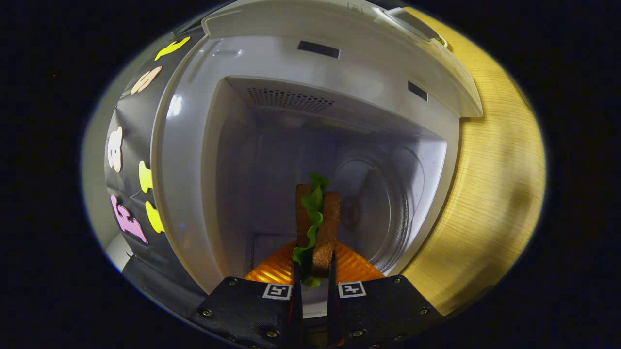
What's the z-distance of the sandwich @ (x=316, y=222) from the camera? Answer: Estimated at 105 mm.
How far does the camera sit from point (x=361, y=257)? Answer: 96 mm or so.
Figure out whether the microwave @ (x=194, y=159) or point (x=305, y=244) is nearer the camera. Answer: That would be the microwave @ (x=194, y=159).
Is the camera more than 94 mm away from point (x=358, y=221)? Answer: Yes
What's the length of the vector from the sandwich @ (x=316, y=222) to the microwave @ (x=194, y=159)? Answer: Roughly 87 mm in a straight line.
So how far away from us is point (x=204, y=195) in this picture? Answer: I'd say 65 mm.
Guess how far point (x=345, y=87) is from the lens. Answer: 64 mm from the camera.
